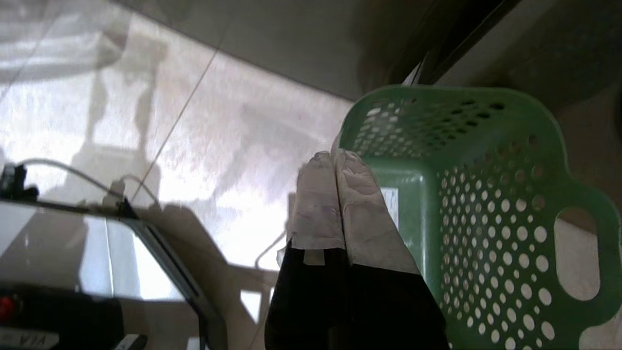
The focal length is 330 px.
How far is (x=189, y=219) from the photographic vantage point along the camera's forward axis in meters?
0.668

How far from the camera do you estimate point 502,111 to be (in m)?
0.460

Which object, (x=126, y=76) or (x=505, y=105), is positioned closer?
(x=505, y=105)

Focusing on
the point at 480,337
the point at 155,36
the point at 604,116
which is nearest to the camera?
the point at 604,116

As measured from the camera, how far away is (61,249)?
1.352 feet

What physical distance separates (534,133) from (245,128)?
510 millimetres

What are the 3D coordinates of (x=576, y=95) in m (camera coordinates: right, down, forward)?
(0.307, -0.092, 0.385)

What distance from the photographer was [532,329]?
1.447 feet

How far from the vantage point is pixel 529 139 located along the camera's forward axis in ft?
1.499

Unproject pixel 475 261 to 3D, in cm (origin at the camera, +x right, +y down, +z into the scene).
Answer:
(27.8, 14.5, 56.4)

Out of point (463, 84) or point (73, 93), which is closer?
point (463, 84)

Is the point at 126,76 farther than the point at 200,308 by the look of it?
Yes

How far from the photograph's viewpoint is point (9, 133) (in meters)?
0.668

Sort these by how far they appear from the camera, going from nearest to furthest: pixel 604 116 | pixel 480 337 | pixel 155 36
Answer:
1. pixel 604 116
2. pixel 480 337
3. pixel 155 36

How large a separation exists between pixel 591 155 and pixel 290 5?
0.471 metres

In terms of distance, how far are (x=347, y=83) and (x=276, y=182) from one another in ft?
0.802

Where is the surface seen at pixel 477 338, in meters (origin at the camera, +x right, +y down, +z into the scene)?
(0.269, 0.263, 0.536)

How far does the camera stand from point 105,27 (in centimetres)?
71.4

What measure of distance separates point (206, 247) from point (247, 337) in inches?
7.49

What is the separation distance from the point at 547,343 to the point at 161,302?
489mm

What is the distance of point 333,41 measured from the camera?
1.733 feet

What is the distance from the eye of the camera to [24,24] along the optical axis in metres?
0.701

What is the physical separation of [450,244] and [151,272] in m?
0.521
